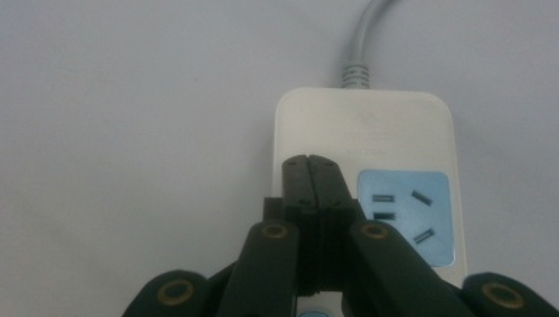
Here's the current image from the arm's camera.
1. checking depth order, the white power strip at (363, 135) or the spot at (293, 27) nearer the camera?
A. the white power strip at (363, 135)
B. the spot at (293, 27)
A
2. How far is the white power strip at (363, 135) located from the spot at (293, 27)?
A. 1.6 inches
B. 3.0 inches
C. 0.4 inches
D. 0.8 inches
B
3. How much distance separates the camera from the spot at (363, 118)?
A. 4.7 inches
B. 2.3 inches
A
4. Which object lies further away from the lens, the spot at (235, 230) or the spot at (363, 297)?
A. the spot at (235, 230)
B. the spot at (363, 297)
A
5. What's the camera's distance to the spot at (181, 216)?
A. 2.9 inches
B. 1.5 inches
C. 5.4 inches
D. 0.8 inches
C
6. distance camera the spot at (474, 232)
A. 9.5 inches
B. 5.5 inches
B
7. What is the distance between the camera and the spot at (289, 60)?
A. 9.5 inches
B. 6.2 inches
B
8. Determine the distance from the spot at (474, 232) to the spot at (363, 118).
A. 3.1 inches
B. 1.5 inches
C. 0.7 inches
A
